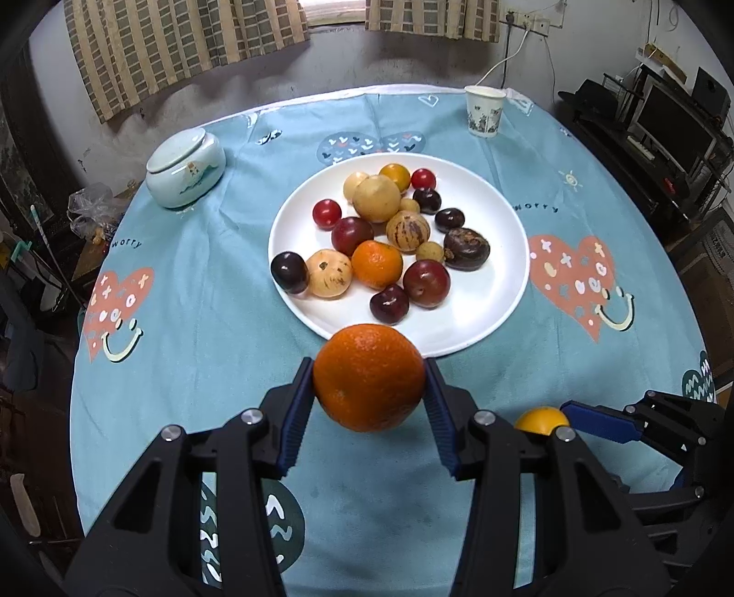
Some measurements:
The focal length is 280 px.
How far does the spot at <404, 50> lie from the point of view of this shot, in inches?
28.9in
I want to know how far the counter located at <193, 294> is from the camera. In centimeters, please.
26.6cm
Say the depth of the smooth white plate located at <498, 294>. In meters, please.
0.239m
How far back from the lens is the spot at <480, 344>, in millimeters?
230mm
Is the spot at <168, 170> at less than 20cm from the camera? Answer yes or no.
No
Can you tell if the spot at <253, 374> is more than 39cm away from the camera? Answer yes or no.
No
